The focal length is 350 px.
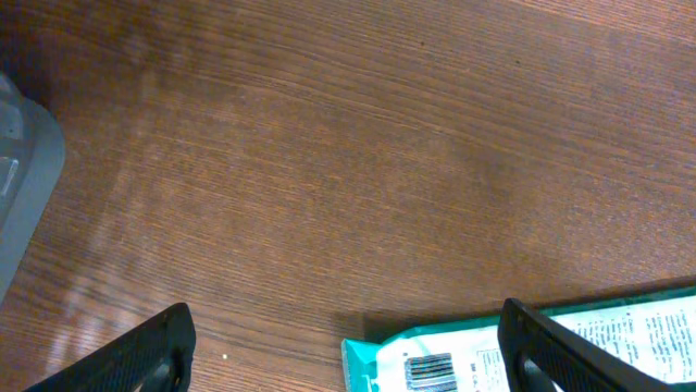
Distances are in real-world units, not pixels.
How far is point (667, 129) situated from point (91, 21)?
0.400m

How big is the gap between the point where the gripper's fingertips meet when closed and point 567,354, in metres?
0.051

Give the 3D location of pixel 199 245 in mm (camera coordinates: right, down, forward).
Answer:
(-96, 31, 227)

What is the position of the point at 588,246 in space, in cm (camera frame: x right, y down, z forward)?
(16.1, 3.4, 23.5)

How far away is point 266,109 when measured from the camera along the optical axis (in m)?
0.234

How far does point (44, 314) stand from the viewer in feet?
0.724

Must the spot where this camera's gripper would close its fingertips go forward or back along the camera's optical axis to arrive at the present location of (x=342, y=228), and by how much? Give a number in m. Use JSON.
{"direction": "forward", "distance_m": 0.135}

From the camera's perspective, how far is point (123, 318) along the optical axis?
22.2 cm

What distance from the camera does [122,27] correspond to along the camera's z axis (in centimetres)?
23.5

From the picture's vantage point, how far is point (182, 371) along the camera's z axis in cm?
8.9

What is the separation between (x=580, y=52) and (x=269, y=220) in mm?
243

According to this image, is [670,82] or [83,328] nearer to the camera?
[83,328]

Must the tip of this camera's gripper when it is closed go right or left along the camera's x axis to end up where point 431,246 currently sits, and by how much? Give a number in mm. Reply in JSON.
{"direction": "right", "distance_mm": 55}

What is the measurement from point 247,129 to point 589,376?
0.217 meters

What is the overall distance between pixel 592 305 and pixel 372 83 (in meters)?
0.205

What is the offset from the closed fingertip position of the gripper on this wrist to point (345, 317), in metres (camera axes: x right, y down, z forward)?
(-0.002, 0.044, 0.132)

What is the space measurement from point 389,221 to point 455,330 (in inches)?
3.11

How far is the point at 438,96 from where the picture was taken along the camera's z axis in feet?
0.782

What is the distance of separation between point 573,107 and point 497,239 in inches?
4.17

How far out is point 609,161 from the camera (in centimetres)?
23.9

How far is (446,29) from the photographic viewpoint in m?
0.242

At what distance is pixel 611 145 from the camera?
24.0cm

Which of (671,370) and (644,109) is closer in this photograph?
(671,370)

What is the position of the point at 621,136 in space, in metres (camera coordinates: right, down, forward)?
(0.188, -0.041, 0.241)
